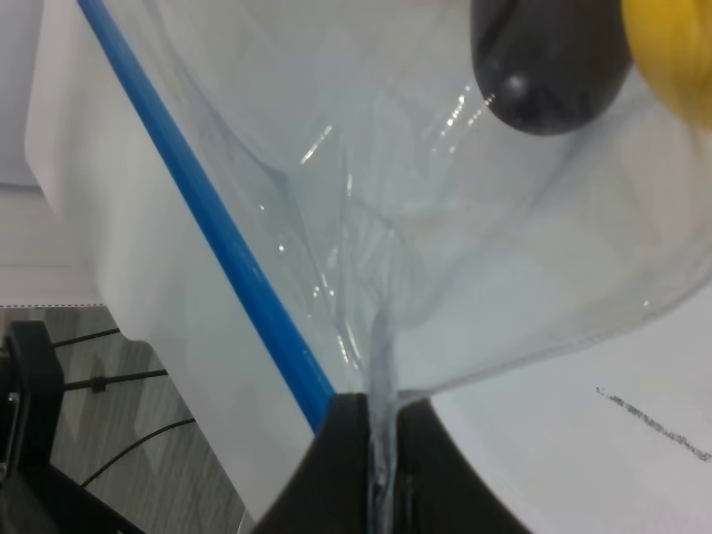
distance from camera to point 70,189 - 627 mm
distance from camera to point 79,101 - 608 mm
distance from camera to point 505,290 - 241 mm
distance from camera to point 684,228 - 196 mm
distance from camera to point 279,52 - 356 mm
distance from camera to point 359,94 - 307 mm
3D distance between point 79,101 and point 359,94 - 396 mm
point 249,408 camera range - 375 mm
